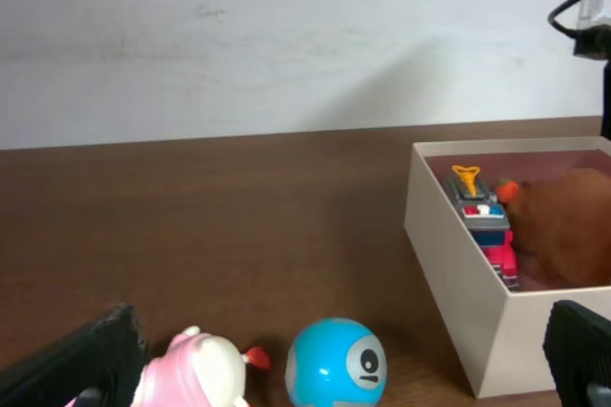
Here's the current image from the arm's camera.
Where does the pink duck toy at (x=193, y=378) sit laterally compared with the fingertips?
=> left by 8.3 centimetres
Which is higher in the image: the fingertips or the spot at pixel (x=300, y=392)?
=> the fingertips
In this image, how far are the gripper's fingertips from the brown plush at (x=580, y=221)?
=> 29.5 centimetres
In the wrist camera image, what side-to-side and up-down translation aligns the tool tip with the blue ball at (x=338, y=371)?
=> left by 0.5 centimetres; down by 11.9 centimetres
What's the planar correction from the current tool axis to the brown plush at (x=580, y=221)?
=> right by 18.1 centimetres; down by 10.4 centimetres
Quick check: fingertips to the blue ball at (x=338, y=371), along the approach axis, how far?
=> 8.5 centimetres
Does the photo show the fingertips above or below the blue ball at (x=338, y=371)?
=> above
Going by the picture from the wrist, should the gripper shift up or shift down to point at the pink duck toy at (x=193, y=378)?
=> down
